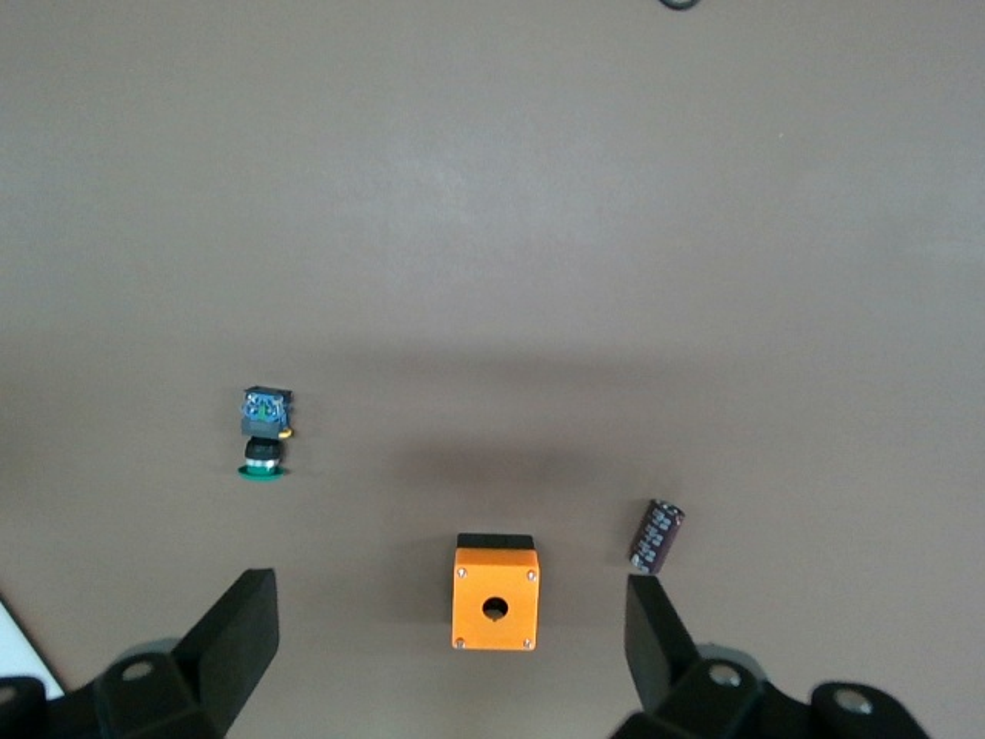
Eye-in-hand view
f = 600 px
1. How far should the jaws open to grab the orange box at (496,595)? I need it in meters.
I'd put it at 0.073 m.
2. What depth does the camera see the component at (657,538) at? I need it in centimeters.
I'd estimate 53.5 cm.
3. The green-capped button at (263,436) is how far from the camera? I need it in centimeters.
Roughly 50.9 cm from the viewpoint.
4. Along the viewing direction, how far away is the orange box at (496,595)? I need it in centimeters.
That's 50.0 cm.
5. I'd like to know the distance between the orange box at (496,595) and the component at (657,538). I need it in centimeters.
About 15.4 cm apart.
